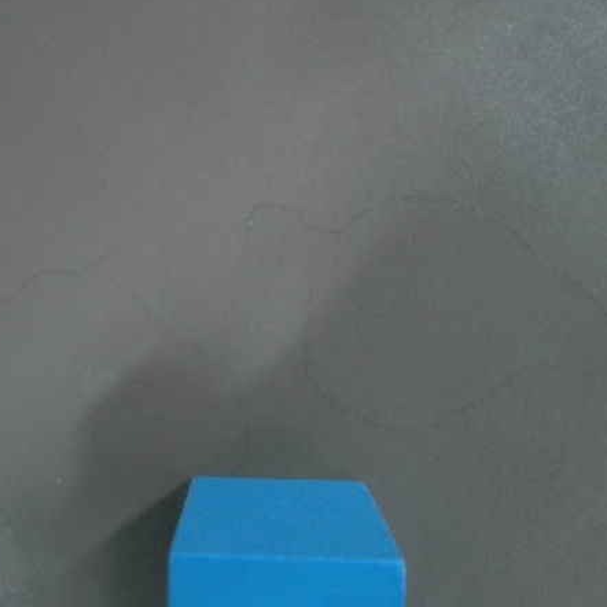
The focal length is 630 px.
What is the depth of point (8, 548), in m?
0.187
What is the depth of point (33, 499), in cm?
18.6
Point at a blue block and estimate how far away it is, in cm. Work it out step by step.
Position in the image: (257, 541)
Edges: (173, 542), (393, 542)
Span in the image = 393 - 173 = 220 px
True span ~ 4.8 cm
Depth = focal length * true span / span in the image = 630 * 4.8 / 220 = 13.7 cm
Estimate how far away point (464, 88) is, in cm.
17.7
